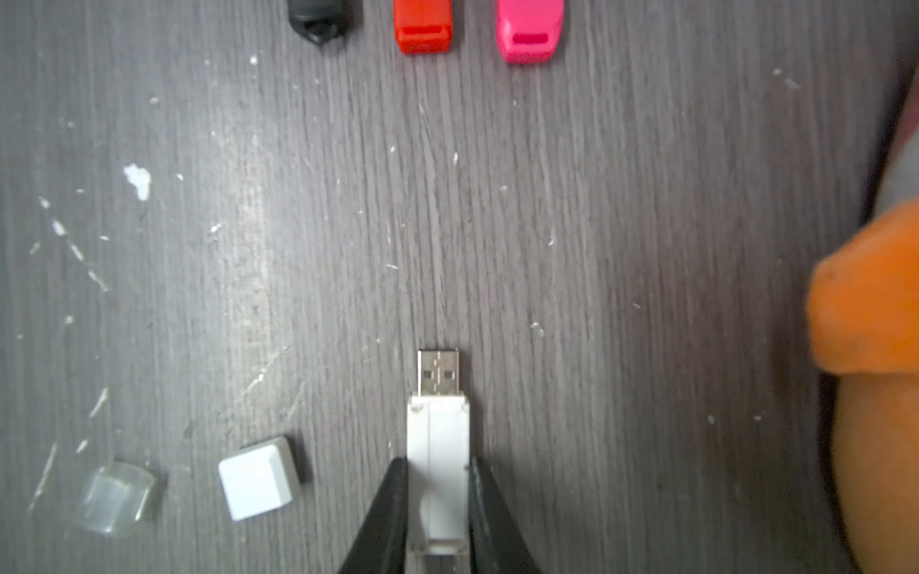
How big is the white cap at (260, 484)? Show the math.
True size ≈ 1.8 cm
Endpoints: (249, 447), (269, 511)
Apparent size = √((269 − 249)² + (511 − 447)²) = 67 px
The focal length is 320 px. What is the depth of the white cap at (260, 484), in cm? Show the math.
Depth = focal length × true size ÷ apparent size = 320 × 1.8 ÷ 67 = 8.6 cm
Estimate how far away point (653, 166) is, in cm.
10.0
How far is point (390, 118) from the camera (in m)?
0.100
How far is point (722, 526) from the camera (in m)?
0.098
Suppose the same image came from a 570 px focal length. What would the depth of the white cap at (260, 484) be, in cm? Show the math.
Depth = focal length × true size ÷ apparent size = 570 × 1.8 ÷ 67 = 15.3 cm
